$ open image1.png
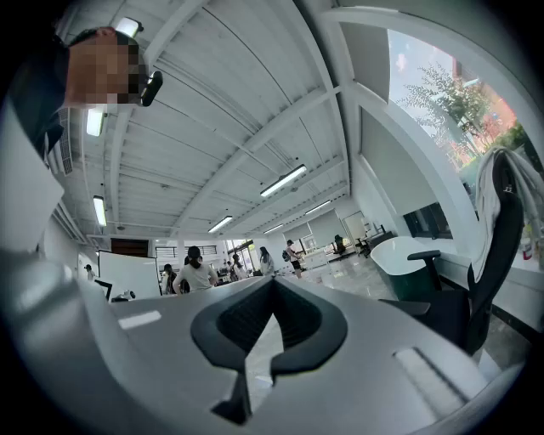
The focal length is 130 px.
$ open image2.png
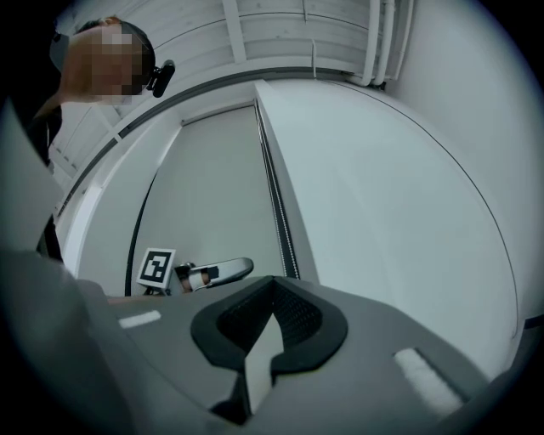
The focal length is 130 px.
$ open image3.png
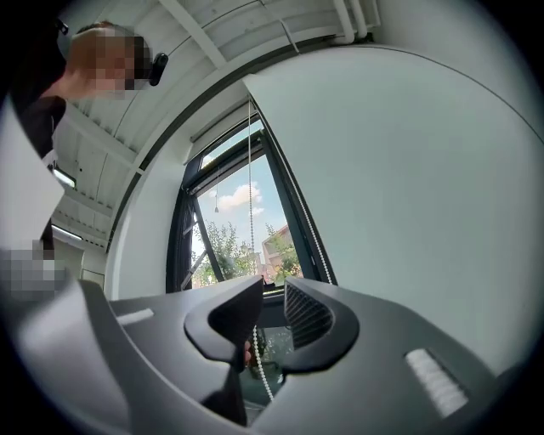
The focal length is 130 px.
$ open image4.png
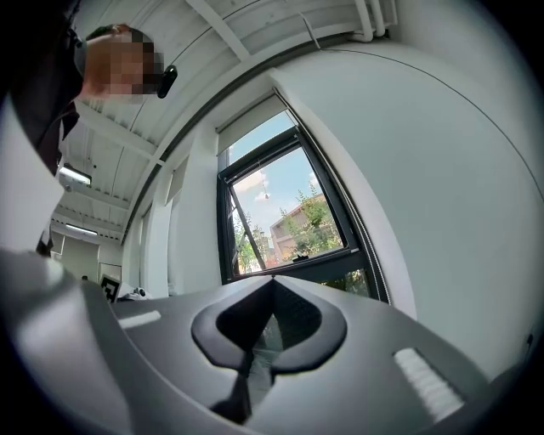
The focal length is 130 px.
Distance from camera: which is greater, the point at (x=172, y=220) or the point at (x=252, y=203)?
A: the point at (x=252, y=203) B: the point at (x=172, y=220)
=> B
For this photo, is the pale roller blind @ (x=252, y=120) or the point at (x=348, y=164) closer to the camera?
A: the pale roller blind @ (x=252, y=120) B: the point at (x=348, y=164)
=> B
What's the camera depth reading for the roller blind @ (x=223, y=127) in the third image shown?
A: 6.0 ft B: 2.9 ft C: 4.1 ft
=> B
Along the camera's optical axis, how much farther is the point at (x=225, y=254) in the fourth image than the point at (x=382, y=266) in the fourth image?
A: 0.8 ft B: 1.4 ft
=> B
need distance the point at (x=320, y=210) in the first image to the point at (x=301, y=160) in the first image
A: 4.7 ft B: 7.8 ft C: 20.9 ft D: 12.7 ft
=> B
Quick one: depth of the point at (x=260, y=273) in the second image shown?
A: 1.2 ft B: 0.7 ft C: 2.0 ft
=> A
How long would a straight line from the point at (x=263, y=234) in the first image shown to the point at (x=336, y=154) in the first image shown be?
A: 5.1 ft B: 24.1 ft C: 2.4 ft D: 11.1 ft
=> D
